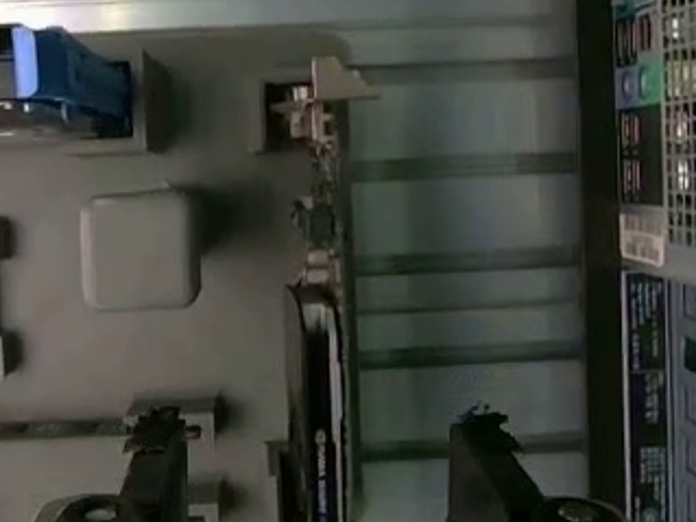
**Please identify which of the gpu near (317, 376) and the surface at (121, 46) is nearest the camera.**
gpu near (317, 376)

**From this vantage point, how far off is the surface at (171, 466) in cm? Leave out the unit.**
13.5

**How much distance separates the camera from the surface at (337, 90) in cm? Leave out the unit.**
23.1

**Compare the depth of the surface at (326, 413) and the surface at (145, 407). Which is farther?**
surface at (145, 407)

**From the gpu near (317, 376), how far is the surface at (171, 466) in cm? Leave out the unit.**
15.0

**What's the length of the vector from the surface at (337, 90) to the surface at (145, 407) in cm? Leave out the unit.**
17.7

